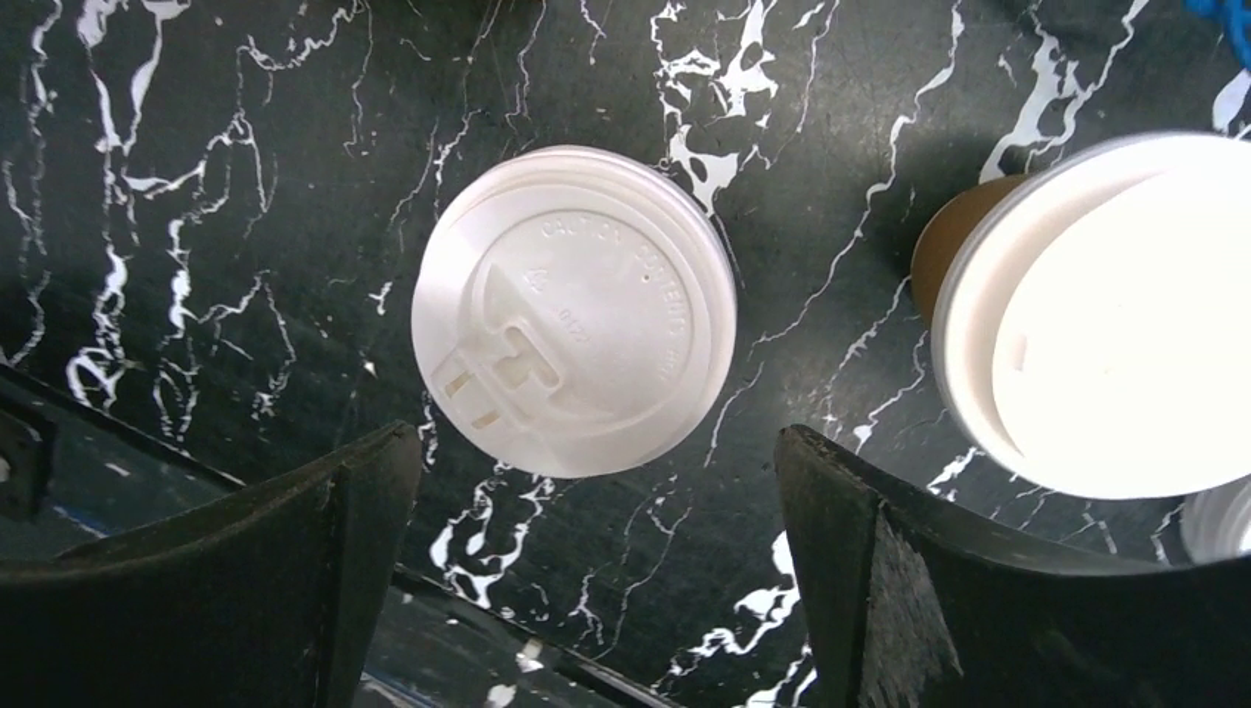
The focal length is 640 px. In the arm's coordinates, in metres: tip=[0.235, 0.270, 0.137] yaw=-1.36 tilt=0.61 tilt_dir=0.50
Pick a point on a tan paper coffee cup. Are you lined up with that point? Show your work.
Tan paper coffee cup: at (576, 310)
Spot straight below the gripper: (611, 405)
Error right in the picture ≈ -0.008 m
Error up in the picture ≈ 0.025 m
Picture right, in the arm's axes = (cos(yaw), sin(yaw)) = (cos(-1.36), sin(-1.36)) = (0.209, -0.978)
Picture up, in the arm's axes = (-sin(yaw), cos(yaw)) = (0.978, 0.209)
Move = error right · picture right + error up · picture up = -0.008 · (0.209, -0.978) + 0.025 · (0.978, 0.209) = (0.023, 0.013) m
Target = tip + move = (0.235, 0.270) + (0.023, 0.013) = (0.258, 0.283) m
Length of the move = √(0.023² + 0.013²) = 0.026 m
Lined up (within 0.02 m)? 0.026 ≥ 0.02, so no
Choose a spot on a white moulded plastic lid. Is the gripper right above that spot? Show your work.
White moulded plastic lid: at (620, 251)
Spot straight below the gripper: (611, 405)
Error right in the picture ≈ 0.003 m
Error up in the picture ≈ 0.040 m
Picture right, in the arm's axes = (cos(yaw), sin(yaw)) = (cos(-1.36), sin(-1.36)) = (0.209, -0.978)
Picture up, in the arm's axes = (-sin(yaw), cos(yaw)) = (0.978, 0.209)
Move = error right · picture right + error up · picture up = 0.003 · (0.209, -0.978) + 0.040 · (0.978, 0.209) = (0.040, 0.005) m
Target = tip + move = (0.235, 0.270) + (0.040, 0.005) = (0.275, 0.275) m
Length of the move = √(0.040² + 0.005²) = 0.040 m
Lined up (within 0.02 m)? 0.040 ≥ 0.02, so no
